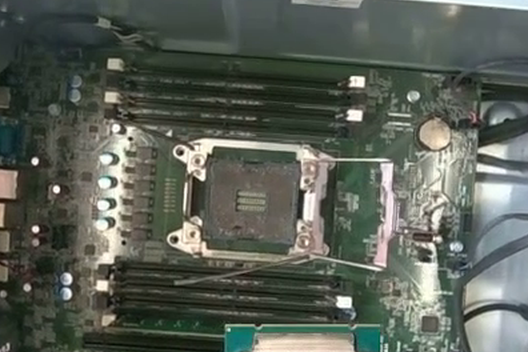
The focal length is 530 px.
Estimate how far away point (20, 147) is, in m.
0.336
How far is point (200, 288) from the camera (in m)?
0.339
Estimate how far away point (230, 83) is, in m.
0.338
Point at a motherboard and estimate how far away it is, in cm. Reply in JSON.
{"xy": [200, 195], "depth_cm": 33.8}
